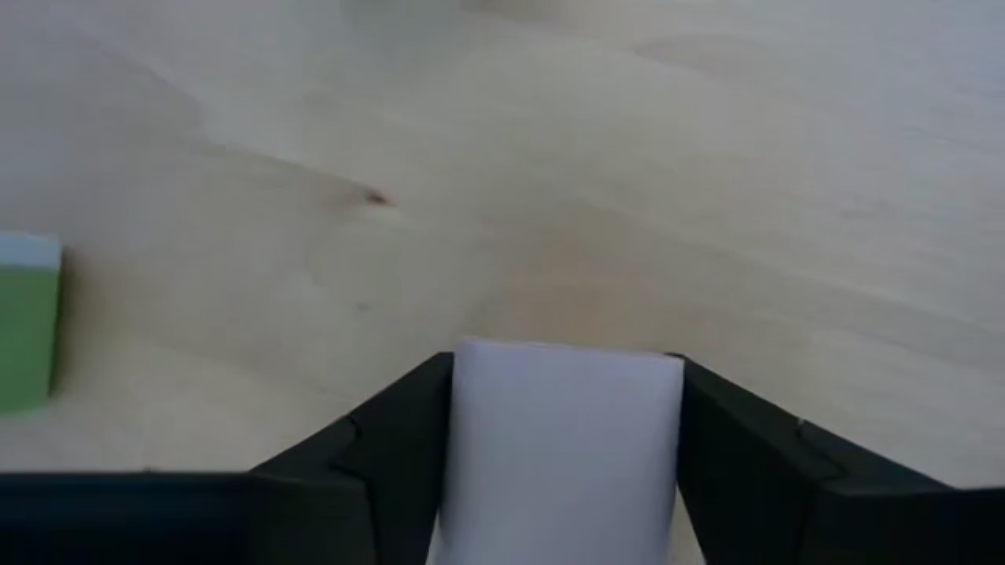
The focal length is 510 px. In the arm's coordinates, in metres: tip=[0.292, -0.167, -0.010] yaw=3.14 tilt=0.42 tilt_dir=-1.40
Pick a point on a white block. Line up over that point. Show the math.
White block: pixel (567, 455)
Spot straight below the gripper: (554, 376)
Error right in the picture ≈ 0.002 m
Error up in the picture ≈ -0.011 m
Picture right, in the arm's axes = (cos(yaw), sin(yaw)) = (cos(3.14), sin(3.14)) = (-1.000, 0.002)
Picture up, in the arm's axes = (-sin(yaw), cos(yaw)) = (-0.002, -1.000)
Move = error right * picture right + error up * picture up = 0.002 * (-1.000, 0.002) + (-0.011) * (-0.002, -1.000) = (-0.002, 0.011) m
Goal = tip + move = (0.292, -0.167) + (-0.002, 0.011) = (0.290, -0.156) m
Distance to move = sqrt((-0.002)^2 + 0.011^2) = 0.011 m
Lined up before the move (within 0.02 m)? 0.011 < 0.02, so yes
